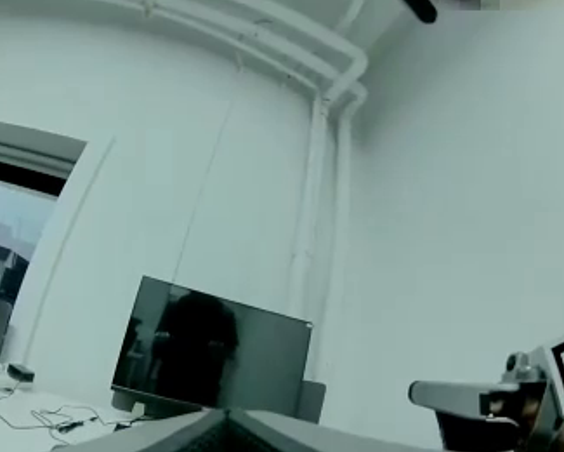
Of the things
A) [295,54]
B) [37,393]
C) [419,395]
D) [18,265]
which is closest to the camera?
[419,395]

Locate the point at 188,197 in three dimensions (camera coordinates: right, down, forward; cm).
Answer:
(-41.4, -14.0, 114.5)

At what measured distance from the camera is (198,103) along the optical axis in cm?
140.6

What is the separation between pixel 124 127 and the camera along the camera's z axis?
1130 millimetres

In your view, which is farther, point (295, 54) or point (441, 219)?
point (295, 54)

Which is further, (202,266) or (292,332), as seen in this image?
(202,266)

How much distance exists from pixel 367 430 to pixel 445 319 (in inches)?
24.01

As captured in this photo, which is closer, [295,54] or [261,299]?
[261,299]

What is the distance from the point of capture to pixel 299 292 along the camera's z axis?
3.597 feet

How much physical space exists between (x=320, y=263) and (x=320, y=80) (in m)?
1.28

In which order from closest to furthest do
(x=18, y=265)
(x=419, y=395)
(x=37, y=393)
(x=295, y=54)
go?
(x=419, y=395), (x=37, y=393), (x=18, y=265), (x=295, y=54)

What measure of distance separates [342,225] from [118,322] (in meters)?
1.16

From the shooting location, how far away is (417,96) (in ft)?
5.51

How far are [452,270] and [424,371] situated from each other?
1.421ft

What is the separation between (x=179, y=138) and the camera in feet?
4.11

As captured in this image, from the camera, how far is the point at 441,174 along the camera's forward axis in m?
1.31

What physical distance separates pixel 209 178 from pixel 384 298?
1053mm

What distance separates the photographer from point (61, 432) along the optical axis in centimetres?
33.7

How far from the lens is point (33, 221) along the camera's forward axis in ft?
3.17

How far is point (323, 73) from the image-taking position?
1.67 metres

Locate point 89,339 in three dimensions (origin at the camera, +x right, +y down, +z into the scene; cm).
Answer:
(-68.8, 38.6, 71.4)

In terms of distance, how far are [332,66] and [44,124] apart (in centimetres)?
163.7

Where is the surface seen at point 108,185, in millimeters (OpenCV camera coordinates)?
(-726, -208, 986)
